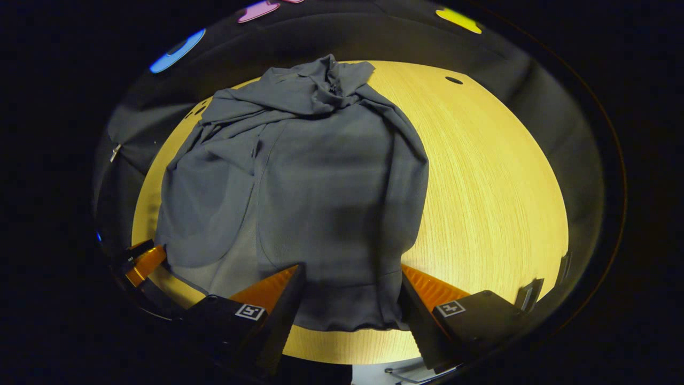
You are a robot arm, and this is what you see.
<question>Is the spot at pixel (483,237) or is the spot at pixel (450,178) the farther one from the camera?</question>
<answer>the spot at pixel (450,178)</answer>
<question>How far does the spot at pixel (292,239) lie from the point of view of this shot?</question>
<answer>roughly 15.3 cm</answer>
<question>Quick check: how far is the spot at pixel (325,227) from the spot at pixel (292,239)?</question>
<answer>roughly 3.4 cm</answer>
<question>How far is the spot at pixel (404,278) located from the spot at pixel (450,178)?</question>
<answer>roughly 13.9 cm</answer>
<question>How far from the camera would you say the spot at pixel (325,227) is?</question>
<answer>roughly 15.8 cm</answer>
